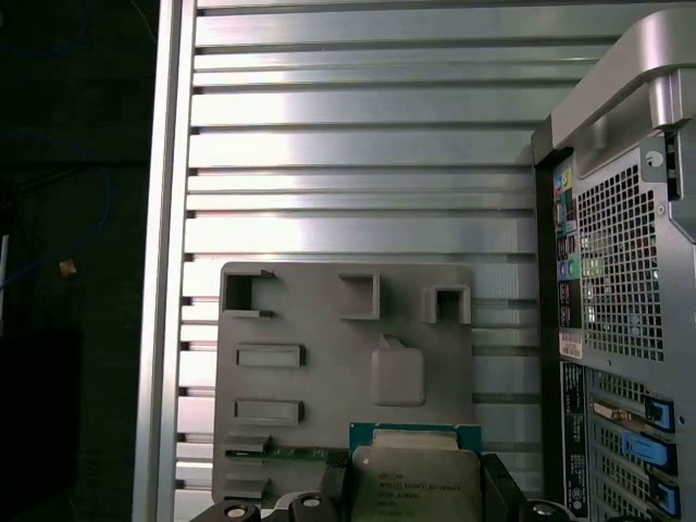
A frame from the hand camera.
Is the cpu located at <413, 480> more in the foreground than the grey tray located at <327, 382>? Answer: yes
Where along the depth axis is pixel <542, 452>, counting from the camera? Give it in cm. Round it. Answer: Depth: 34 cm.
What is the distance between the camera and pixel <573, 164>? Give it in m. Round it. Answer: I'd say 0.31 m.
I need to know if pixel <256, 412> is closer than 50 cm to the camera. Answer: yes
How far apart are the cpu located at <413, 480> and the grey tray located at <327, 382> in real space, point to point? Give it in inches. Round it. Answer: That's roughly 9 in.
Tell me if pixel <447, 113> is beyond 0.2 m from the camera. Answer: yes
